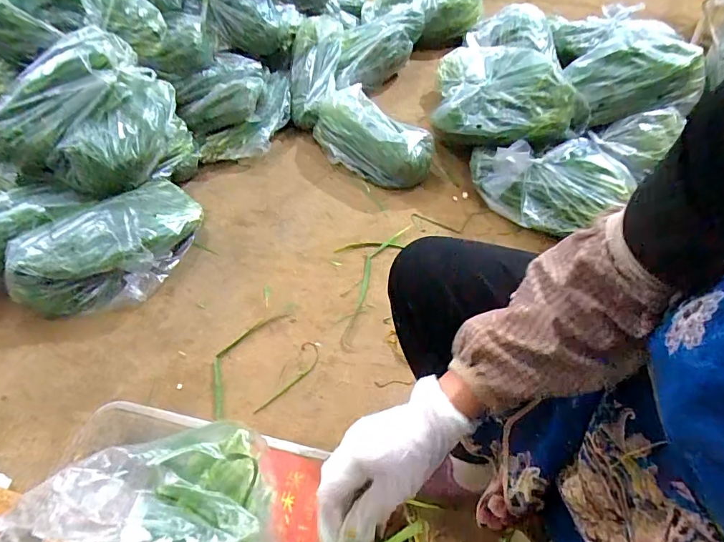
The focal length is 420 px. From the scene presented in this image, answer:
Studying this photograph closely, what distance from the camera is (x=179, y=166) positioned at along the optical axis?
1.20 metres

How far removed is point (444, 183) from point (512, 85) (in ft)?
0.98

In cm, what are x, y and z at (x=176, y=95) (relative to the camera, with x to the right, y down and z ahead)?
(-52.5, -50.0, 121.8)

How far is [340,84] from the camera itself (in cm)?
132.9

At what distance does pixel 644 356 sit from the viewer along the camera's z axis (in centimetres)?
33.5

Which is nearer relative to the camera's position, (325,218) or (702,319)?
(702,319)

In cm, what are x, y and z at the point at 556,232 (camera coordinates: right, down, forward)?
(46.8, -9.3, 100.2)

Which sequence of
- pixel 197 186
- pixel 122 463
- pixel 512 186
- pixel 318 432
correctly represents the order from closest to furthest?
pixel 122 463 < pixel 318 432 < pixel 512 186 < pixel 197 186

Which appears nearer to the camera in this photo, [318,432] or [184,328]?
[318,432]

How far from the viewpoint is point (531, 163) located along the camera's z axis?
1001 millimetres

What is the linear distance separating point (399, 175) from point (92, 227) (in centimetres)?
73.0

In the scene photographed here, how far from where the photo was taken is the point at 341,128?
1.24m

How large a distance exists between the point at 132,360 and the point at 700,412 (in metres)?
0.90

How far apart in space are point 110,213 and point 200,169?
0.33m

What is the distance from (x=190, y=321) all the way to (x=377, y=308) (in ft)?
1.30

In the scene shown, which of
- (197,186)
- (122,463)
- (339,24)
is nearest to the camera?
(122,463)

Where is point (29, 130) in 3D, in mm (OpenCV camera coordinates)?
(-767, -326, 1006)

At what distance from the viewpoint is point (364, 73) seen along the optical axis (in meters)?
1.55

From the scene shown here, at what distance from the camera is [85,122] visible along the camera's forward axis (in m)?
1.03

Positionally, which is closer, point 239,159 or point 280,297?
point 280,297

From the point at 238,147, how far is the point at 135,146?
0.33 meters

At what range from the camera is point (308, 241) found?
1.07 metres

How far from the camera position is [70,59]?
1011mm
